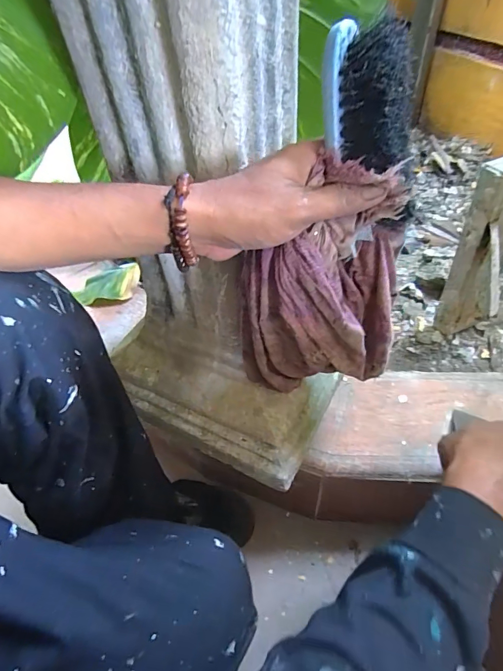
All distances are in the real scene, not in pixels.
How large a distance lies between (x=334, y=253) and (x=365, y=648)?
0.822ft

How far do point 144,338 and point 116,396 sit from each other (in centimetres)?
14.6

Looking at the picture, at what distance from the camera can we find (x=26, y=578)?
30.0 centimetres

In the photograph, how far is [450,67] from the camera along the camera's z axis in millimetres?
1126

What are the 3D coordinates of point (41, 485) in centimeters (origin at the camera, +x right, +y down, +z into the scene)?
(-19.2, 13.7, 36.4)

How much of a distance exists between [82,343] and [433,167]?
109.2 centimetres

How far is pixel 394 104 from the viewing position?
243mm

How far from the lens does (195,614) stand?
352 mm

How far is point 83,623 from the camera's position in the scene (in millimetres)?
302

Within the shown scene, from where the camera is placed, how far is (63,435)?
0.34m

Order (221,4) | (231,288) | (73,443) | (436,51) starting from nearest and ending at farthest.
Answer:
(221,4), (73,443), (231,288), (436,51)

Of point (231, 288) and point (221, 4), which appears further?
point (231, 288)

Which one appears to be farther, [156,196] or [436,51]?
[436,51]

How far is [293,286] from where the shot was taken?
30.6cm

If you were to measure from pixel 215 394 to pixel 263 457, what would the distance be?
0.303 ft

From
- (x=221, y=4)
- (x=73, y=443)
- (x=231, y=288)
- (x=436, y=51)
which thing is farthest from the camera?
(x=436, y=51)

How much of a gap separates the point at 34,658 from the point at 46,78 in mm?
463

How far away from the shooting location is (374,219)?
28.6 cm

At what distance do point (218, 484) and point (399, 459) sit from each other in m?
0.32

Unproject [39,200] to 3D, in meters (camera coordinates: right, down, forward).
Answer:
(-0.144, -0.092, 0.270)

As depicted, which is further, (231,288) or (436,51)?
(436,51)

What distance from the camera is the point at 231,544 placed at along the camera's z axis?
422mm

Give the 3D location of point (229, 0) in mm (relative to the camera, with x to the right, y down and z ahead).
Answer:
(-14, -213, 252)
